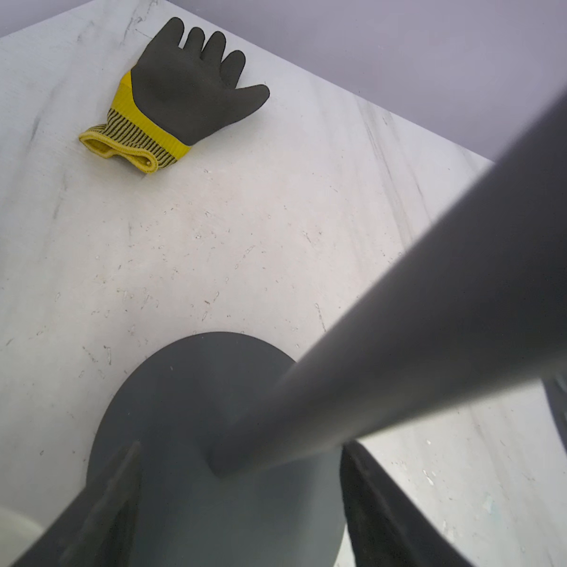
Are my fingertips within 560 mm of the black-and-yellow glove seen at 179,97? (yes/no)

Yes.

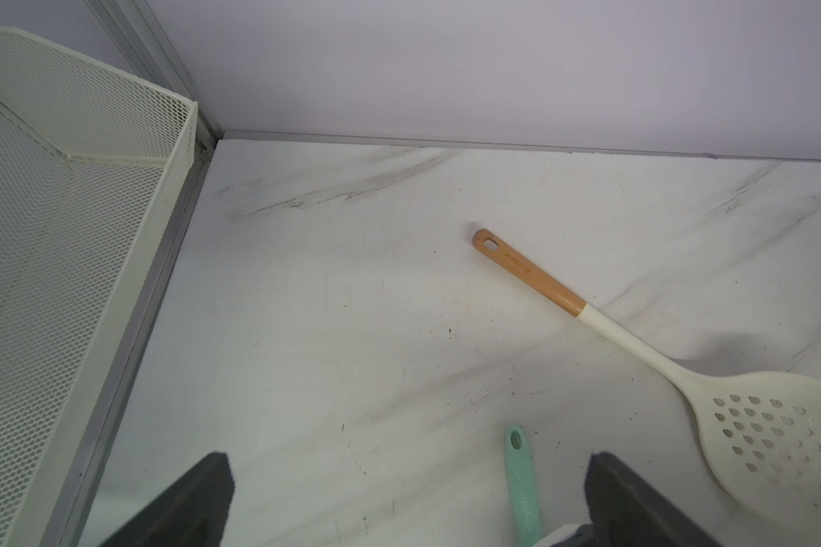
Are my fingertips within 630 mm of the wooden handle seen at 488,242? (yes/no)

Yes.

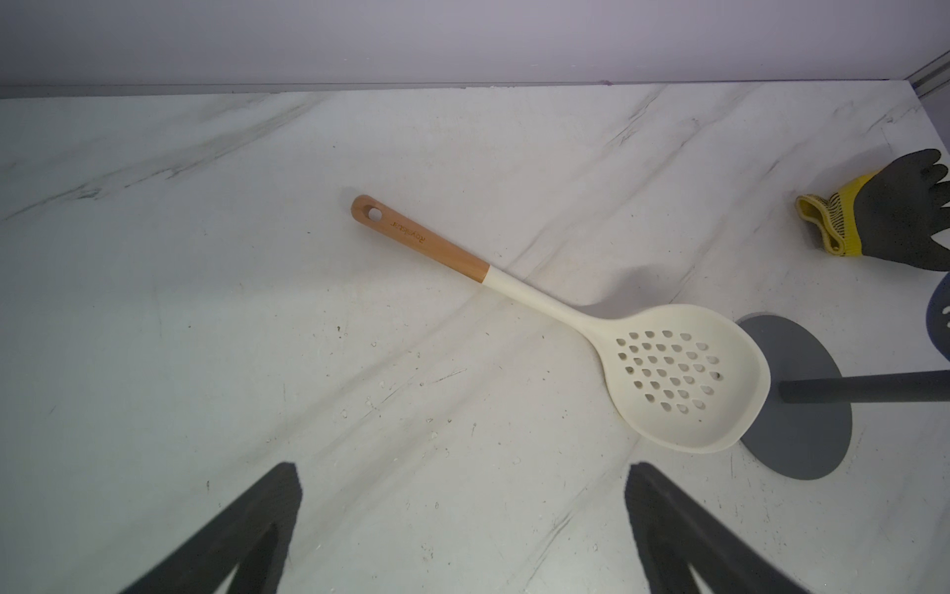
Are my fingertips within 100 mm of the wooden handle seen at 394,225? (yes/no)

No.

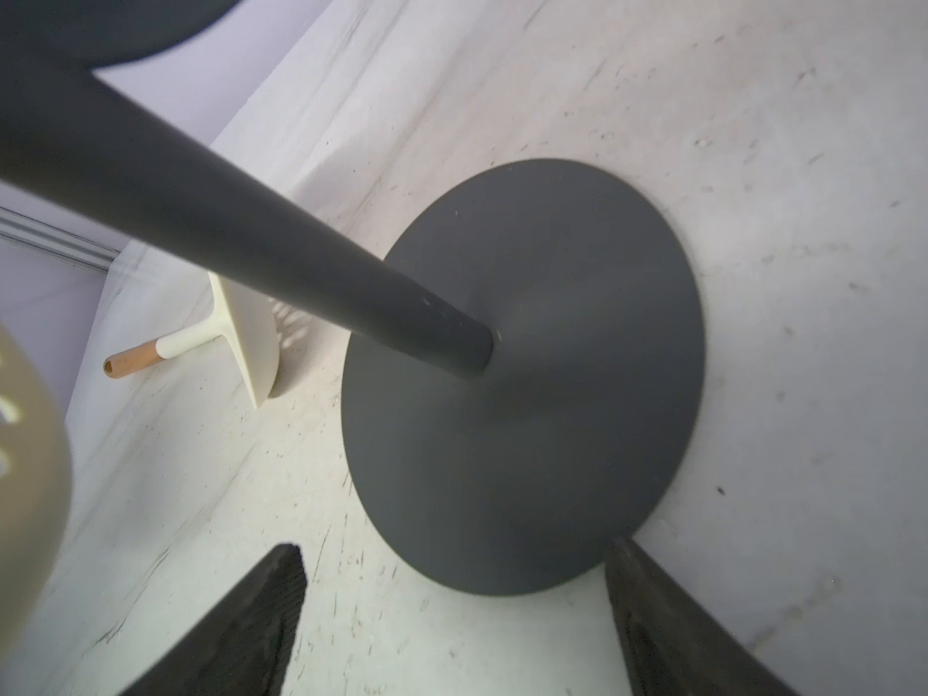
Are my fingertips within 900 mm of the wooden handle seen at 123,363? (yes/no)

Yes.

